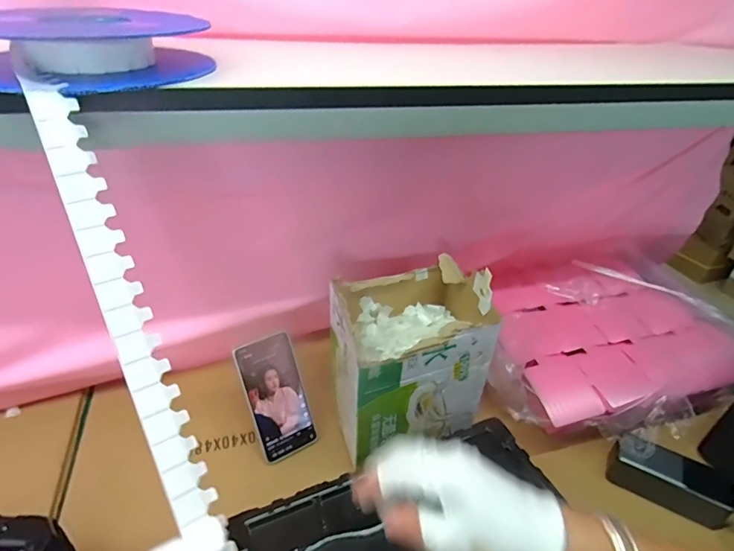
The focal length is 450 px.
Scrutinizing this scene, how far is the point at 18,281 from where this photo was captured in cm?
58.3

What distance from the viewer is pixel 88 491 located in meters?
0.605

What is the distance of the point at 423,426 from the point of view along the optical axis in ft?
1.979

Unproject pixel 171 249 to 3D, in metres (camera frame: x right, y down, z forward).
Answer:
(-0.251, -0.034, 0.578)

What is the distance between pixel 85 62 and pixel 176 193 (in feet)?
0.710

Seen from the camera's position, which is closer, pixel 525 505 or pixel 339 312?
pixel 525 505

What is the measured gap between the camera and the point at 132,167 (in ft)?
1.780

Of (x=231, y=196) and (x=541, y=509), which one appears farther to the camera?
(x=231, y=196)

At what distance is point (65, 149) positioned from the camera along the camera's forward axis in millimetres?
322

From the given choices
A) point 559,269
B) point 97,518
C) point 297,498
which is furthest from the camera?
point 559,269

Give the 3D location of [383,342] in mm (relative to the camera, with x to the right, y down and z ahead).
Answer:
(22, 90, 610)

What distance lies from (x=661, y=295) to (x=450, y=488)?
2.216ft

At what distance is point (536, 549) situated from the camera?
297 millimetres

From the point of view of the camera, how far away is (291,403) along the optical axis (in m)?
0.631

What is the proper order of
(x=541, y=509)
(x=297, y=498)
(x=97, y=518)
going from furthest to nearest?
(x=97, y=518) > (x=297, y=498) > (x=541, y=509)

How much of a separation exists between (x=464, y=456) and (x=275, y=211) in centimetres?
42.4

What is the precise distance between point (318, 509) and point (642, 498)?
43.6 cm

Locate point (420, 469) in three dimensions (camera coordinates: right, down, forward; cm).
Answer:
(3.9, 14.2, 32.9)

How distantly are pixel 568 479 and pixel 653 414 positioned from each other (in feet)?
0.488

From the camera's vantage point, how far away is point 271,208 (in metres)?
0.628

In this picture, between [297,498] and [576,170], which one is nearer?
[297,498]

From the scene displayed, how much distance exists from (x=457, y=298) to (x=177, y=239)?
38.8cm

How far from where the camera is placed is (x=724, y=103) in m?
0.538
